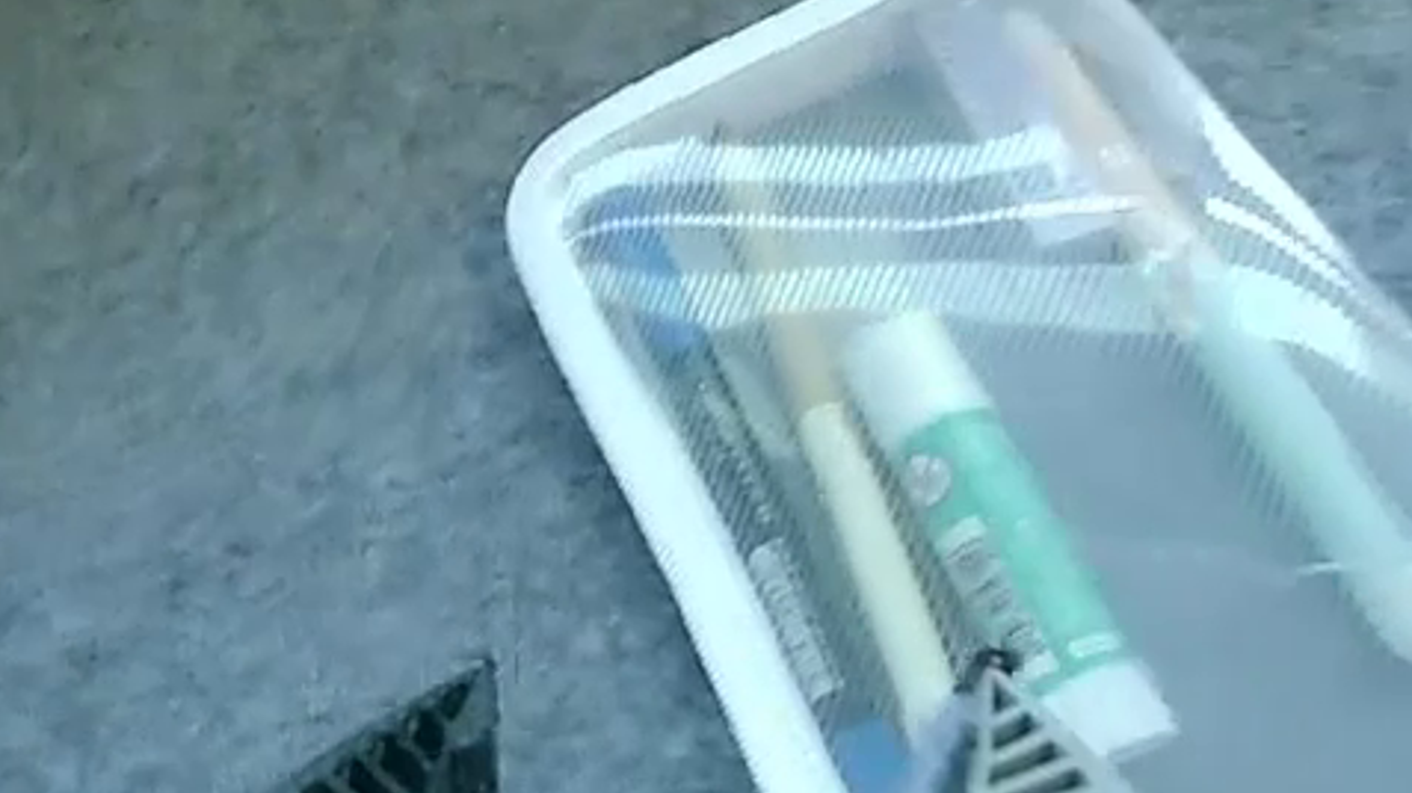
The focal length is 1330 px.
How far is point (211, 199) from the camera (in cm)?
30.6
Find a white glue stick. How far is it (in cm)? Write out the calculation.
Position in the image: (1034, 605)
Edges: (875, 322), (1117, 750)
Apparent span = sqrt((1117 - 875)**2 + (750 - 322)**2) = 492 px
Actual span ~ 8.5 cm
Depth = focal length * actual span / apparent span = 1330 * 8.5 / 492 = 23.0 cm
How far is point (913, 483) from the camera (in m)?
0.229
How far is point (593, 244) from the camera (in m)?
0.270
